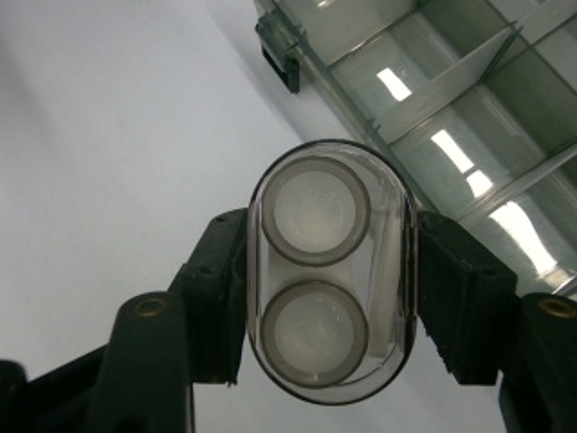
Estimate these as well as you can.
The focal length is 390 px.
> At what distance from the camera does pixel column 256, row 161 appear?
The camera is separated from pixel column 256, row 161 by 7 inches.
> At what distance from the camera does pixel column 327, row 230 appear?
The camera is separated from pixel column 327, row 230 by 3 inches.
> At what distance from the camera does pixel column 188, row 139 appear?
The camera is separated from pixel column 188, row 139 by 8 inches.
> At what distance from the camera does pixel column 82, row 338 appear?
The camera is separated from pixel column 82, row 338 by 7 inches.
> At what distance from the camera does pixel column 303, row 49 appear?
The camera is separated from pixel column 303, row 49 by 6 inches.
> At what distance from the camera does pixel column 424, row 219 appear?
The camera is separated from pixel column 424, row 219 by 3 inches.
